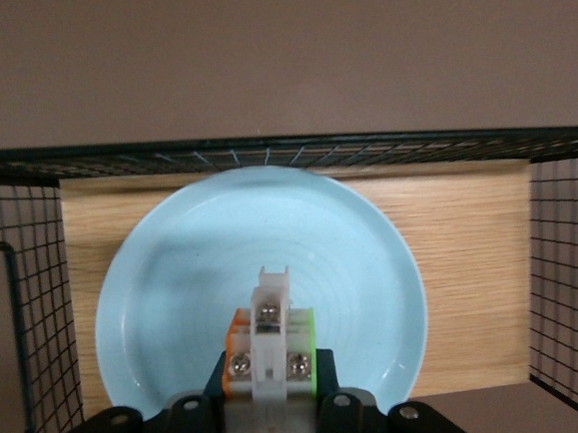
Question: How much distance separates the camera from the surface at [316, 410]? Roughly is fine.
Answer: approximately 12 centimeters

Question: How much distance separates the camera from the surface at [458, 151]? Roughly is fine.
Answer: approximately 19 centimeters

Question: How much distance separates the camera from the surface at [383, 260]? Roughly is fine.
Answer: approximately 23 centimeters

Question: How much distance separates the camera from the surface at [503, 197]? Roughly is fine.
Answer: approximately 25 centimeters

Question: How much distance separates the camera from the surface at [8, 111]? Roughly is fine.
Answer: approximately 36 centimeters

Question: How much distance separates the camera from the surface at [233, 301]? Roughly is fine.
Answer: approximately 23 centimeters

